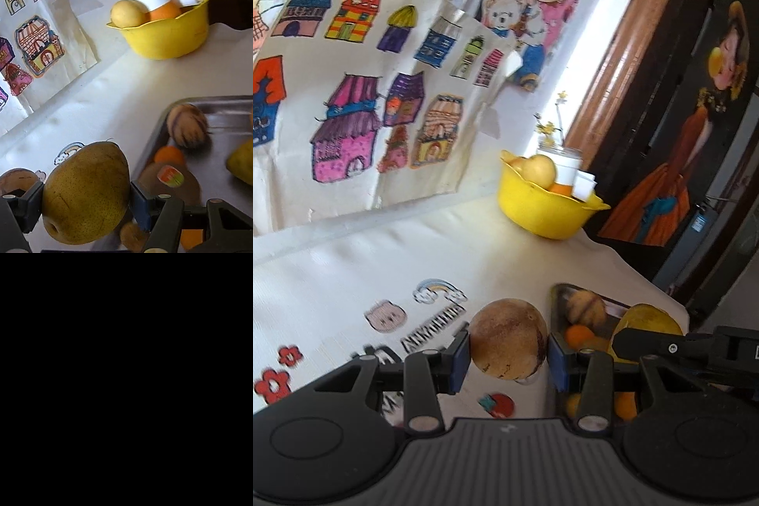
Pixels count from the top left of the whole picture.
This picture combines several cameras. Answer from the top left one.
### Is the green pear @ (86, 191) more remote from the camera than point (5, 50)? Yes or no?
no

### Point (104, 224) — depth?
I'd estimate 4.4in.

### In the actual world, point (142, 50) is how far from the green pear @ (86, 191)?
Roughly 14.6in in a straight line.

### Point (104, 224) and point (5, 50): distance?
Estimated: 14.4in.

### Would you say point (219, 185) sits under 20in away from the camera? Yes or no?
yes

